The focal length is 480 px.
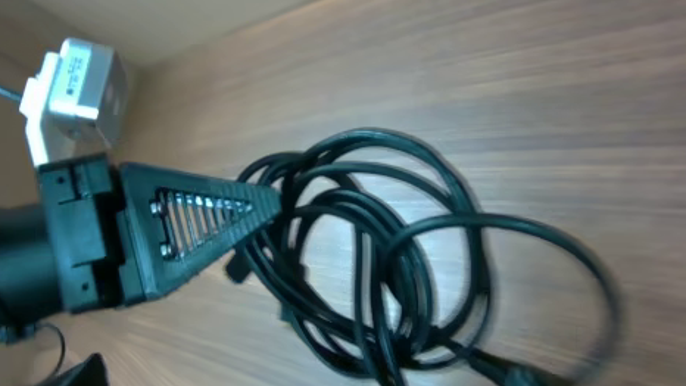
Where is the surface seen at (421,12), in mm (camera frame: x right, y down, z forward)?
(79, -182, 497)

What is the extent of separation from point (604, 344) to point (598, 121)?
151 mm

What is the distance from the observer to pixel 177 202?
225 millimetres

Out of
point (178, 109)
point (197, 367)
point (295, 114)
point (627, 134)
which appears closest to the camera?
point (627, 134)

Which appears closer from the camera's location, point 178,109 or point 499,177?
point 499,177

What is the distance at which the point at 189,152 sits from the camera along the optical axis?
709 mm

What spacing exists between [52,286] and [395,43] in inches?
15.98

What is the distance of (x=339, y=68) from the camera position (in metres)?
0.550

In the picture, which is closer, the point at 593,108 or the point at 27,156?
the point at 593,108

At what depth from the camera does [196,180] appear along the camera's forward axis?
229 millimetres

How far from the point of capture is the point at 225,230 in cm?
22.9

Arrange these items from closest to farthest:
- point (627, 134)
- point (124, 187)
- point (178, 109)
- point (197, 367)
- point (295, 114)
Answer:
1. point (124, 187)
2. point (627, 134)
3. point (197, 367)
4. point (295, 114)
5. point (178, 109)

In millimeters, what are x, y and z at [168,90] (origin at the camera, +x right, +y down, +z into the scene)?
(-312, -182, 841)

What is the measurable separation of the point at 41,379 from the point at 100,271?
76.6 centimetres

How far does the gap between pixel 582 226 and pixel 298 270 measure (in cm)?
19.7

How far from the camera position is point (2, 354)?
0.785m

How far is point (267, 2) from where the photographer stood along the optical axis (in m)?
0.665

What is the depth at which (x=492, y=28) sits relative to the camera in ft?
1.416

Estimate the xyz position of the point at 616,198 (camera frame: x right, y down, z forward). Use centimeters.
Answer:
(17.5, 0.4, 31.8)

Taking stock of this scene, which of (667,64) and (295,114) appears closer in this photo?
(667,64)

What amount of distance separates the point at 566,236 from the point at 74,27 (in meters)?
0.914

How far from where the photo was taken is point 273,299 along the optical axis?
0.482 meters

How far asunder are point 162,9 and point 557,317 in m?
0.706
